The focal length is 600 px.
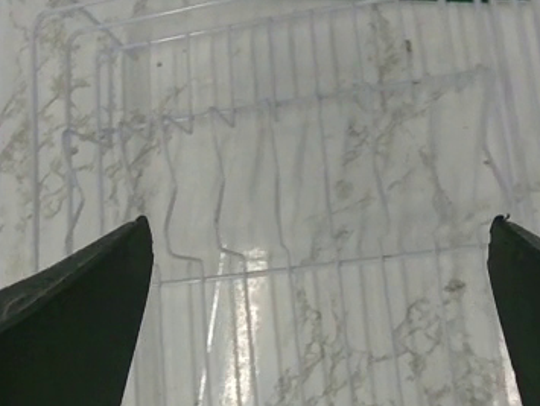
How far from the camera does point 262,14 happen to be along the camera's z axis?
0.431m

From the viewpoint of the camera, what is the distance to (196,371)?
0.418 meters

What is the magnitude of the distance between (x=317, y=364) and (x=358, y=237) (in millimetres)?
86

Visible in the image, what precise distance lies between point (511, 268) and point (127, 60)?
39.0 cm

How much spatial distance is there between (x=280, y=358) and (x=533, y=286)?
0.303m

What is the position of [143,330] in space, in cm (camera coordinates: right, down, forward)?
(-8.7, 8.8, 43.2)

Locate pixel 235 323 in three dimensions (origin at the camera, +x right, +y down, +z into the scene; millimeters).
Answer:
(-23, 81, 414)

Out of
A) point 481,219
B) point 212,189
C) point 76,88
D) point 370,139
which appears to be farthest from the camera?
point 76,88

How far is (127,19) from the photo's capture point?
0.464 metres

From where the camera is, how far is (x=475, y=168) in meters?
0.378

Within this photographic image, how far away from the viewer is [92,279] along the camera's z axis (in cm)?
11.7

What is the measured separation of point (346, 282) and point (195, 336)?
11.1 centimetres

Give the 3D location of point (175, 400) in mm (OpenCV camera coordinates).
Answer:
(-63, 133, 421)

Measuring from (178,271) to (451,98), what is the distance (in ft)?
0.731

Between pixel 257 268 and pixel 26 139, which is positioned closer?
pixel 257 268

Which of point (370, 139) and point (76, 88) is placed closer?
point (370, 139)

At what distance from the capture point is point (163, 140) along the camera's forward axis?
44.3 centimetres

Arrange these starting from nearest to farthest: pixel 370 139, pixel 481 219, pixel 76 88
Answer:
pixel 481 219 < pixel 370 139 < pixel 76 88

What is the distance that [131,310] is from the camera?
14.0 centimetres

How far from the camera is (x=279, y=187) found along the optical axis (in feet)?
1.360

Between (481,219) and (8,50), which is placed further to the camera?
(8,50)

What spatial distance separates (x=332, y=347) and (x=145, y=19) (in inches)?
10.99

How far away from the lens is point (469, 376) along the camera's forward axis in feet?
1.205
